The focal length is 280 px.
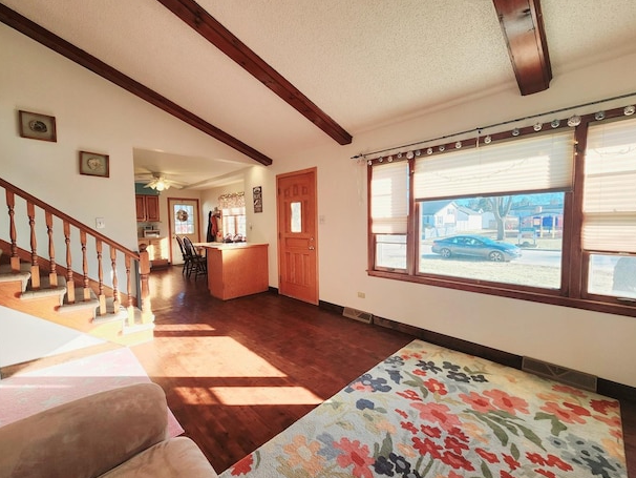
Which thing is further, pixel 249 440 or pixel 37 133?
pixel 37 133

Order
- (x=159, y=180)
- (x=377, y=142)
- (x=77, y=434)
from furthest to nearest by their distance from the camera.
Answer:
(x=159, y=180) → (x=377, y=142) → (x=77, y=434)

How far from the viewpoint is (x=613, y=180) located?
2.06 metres

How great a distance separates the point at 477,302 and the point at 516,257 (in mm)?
529

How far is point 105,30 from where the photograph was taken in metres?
2.73

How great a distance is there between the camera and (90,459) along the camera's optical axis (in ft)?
3.16

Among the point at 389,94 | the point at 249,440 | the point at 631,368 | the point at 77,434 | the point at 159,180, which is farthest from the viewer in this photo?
the point at 159,180

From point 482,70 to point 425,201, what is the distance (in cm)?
122

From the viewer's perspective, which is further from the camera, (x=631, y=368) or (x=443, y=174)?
(x=443, y=174)

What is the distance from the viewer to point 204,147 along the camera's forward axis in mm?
4249

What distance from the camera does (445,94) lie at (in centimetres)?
264

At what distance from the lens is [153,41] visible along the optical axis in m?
2.73

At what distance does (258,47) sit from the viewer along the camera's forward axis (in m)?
2.54

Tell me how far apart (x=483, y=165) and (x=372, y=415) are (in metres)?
2.31

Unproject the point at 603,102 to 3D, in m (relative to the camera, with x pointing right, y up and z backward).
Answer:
(2.06, 0.98, -2.06)

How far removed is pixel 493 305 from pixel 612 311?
752mm

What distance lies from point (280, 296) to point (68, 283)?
2.80 metres

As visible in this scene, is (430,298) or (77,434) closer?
(77,434)

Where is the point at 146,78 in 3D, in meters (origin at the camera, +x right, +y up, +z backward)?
(-2.05, 1.92, -3.35)

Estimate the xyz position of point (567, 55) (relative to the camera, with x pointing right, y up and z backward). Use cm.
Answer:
(180, 133, -206)

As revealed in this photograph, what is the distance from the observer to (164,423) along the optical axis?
1.16 m

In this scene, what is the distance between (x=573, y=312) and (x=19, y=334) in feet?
15.2

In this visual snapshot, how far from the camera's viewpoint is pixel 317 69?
2.66 m
